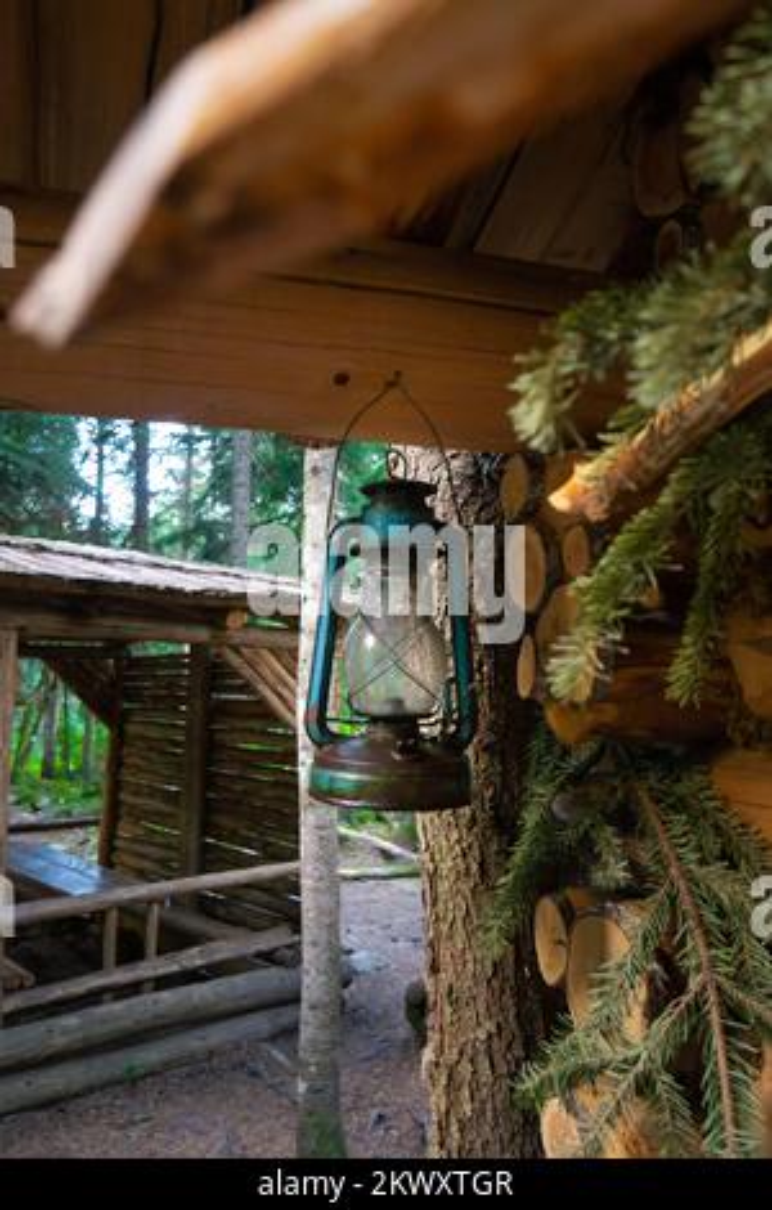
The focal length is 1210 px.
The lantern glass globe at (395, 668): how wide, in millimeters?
approx. 81 mm
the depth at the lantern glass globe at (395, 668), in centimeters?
approx. 86.4 cm
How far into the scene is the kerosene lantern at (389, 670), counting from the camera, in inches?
approx. 34.0 in
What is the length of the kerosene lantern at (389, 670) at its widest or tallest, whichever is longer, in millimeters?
approx. 232 mm
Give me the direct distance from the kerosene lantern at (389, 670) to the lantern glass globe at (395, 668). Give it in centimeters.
approx. 0.4 cm
